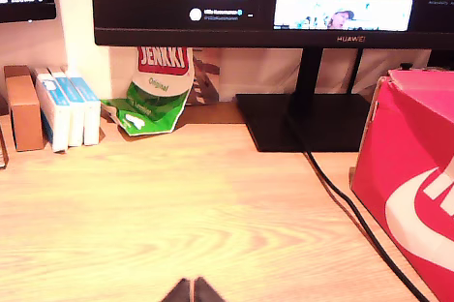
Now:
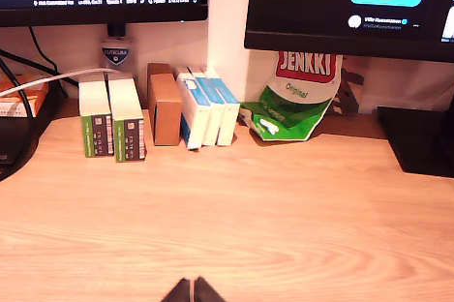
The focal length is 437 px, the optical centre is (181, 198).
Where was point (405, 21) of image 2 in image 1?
[240, 12]
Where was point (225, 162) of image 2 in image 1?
[92, 161]
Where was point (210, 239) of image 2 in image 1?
[75, 241]
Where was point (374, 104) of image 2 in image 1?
[232, 91]
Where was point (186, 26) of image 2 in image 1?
[38, 26]
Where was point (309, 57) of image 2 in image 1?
[164, 51]
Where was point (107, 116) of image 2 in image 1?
out of view
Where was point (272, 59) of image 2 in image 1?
[133, 55]
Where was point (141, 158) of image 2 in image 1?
[1, 166]
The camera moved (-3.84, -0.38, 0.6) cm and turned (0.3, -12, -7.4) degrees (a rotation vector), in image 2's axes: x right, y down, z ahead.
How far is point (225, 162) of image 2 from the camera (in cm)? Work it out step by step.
Match in image 1: (92, 161)
Lens distortion: small
With the camera's turn undone = (92, 161) rotated by (-0.3, 12, 7.4) degrees = (190, 159)
Disparity in x = 190 − 225 = -35 px
Pixels from centre = 190 − 181 = 9 px
Depth = (focal length × move right − pixels from centre × move ahead) / disparity = (437 × (-3.84) − 9 × 0.6) / (-35) = (-1678.08 − 5.4) / (-35) = -1683.48 / (-35) = 48.1 cm
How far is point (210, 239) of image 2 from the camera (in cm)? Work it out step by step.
Match in image 1: (75, 241)
Lens distortion: small
With the camera's turn undone = (75, 241) rotated by (-0.3, 12, 7.4) degrees = (164, 234)
Disparity in x = 164 − 210 = -46 px
Pixels from centre = 164 − 181 = -17 px
Depth = (focal length × move right − pixels from centre × move ahead) / disparity = (437 × (-3.84) − (-17) × 0.6) / (-46) = (-1678.08 − (-10.2)) / (-46) = -1667.88 / (-46) = 36.3 cm
